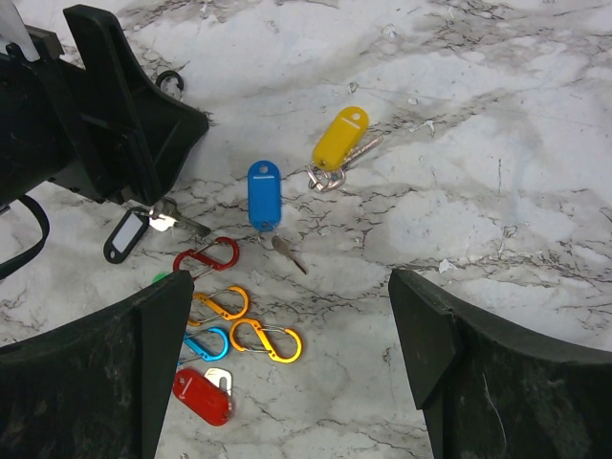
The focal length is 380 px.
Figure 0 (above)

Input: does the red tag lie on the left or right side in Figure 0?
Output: left
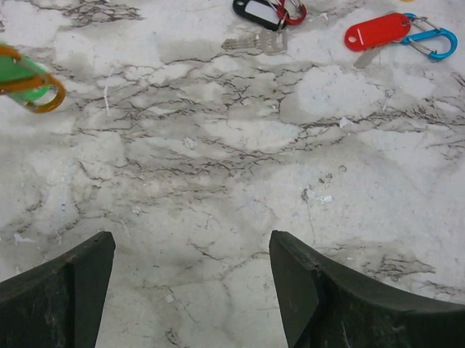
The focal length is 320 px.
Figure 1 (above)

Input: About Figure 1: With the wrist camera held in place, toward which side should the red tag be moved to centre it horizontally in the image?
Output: left
